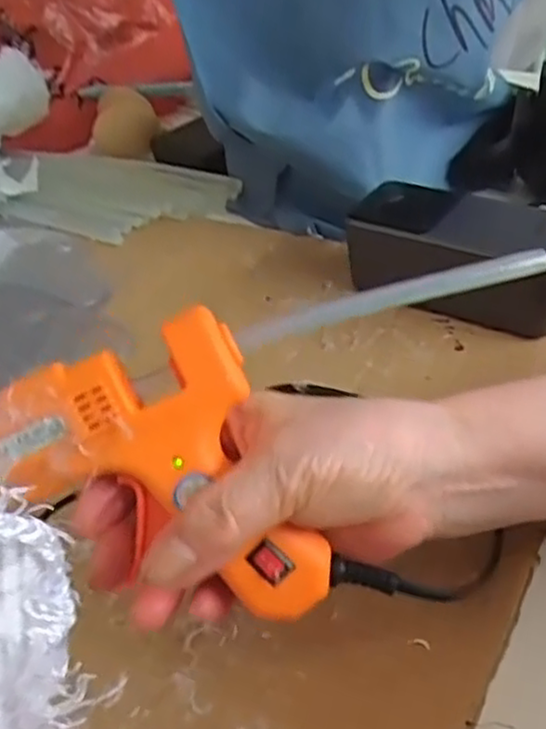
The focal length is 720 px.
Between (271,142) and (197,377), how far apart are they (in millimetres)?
276

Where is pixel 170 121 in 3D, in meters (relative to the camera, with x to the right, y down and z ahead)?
(-0.098, -0.239, 0.768)

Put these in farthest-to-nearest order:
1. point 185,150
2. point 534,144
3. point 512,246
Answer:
point 185,150
point 534,144
point 512,246

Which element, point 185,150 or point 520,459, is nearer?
point 520,459

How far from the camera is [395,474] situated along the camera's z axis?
240mm

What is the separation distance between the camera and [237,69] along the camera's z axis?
0.456 m

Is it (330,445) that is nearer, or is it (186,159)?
(330,445)

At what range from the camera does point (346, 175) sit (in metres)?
0.479

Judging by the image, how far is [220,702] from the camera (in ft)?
0.858

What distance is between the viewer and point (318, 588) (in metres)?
0.252

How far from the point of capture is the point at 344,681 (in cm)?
25.7

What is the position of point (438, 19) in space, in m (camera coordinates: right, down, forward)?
(0.096, -0.195, 0.423)

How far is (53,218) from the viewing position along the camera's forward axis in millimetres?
598

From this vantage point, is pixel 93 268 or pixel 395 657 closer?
pixel 395 657

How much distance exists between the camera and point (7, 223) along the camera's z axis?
0.629 metres

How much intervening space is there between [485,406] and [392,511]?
53mm

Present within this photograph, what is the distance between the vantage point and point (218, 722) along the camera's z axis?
25.6cm

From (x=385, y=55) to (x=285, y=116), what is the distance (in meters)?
0.072

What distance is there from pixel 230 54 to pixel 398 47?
9.9 centimetres

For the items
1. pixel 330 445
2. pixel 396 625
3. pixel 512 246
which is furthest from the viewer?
pixel 512 246

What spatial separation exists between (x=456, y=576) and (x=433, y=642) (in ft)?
0.093

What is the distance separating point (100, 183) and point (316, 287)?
0.247 meters

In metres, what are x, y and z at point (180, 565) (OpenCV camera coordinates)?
(-0.029, 0.064, 0.226)
